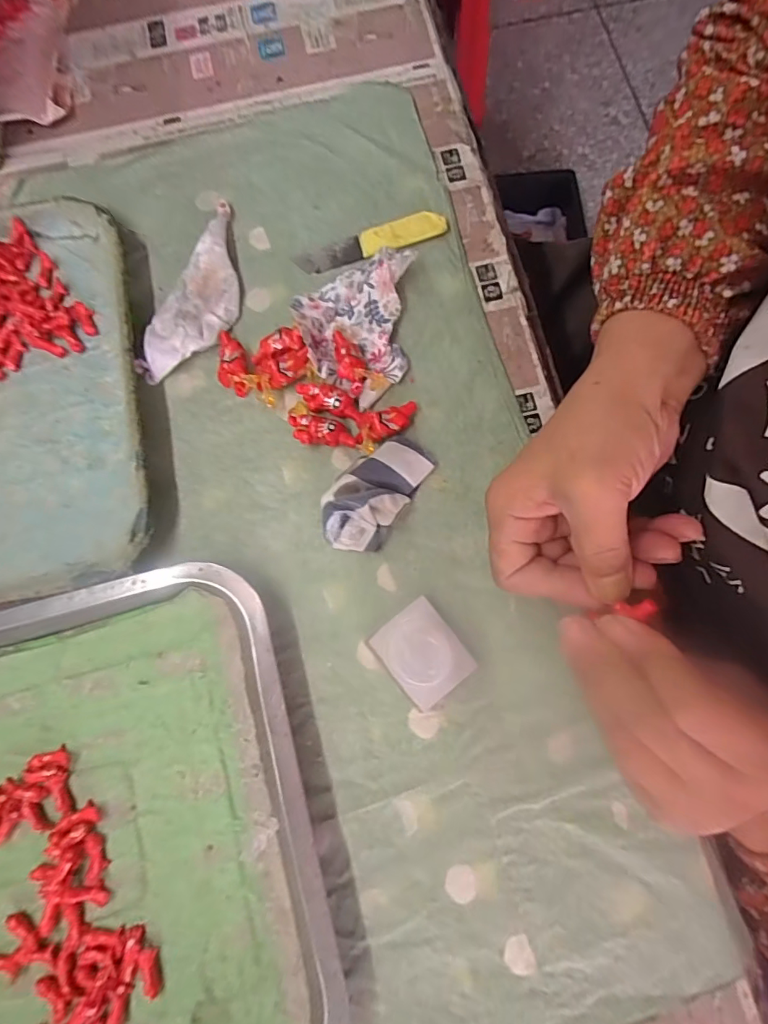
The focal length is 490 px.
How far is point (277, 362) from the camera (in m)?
0.307
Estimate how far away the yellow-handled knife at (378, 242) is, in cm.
33.4
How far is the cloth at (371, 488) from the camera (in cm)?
29.1
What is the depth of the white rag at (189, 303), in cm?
32.5
